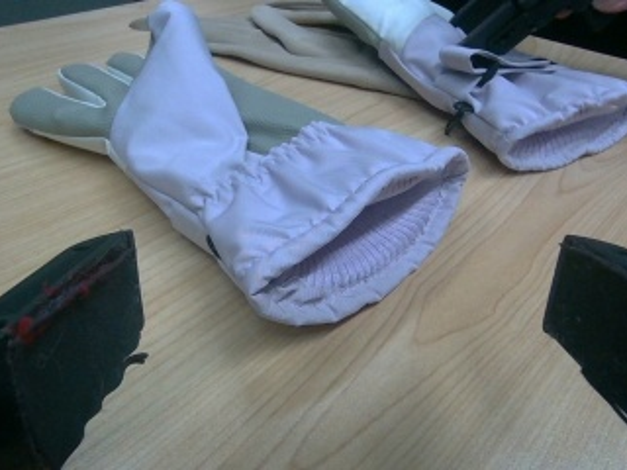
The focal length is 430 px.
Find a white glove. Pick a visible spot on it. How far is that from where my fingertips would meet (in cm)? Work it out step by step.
Where the fingertips would meet: at (340, 263), depth: about 11.4 cm
White glove: at (320, 216), depth: about 14.3 cm
Ahead = object depth - fingertip depth = 14.3 - 11.4 = 2.9 cm
Right of the fingertips: about -0.4 cm
Down from the fingertips: about -1.4 cm
Straight-line distance = sqrt(ahead^2 + right^2 + down^2) = sqrt(2.9^2 + (-0.4)^2 + (-1.4)^2) = 3.2 cm
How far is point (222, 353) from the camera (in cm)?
14.3
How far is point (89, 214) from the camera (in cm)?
19.6
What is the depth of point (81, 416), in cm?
7.2
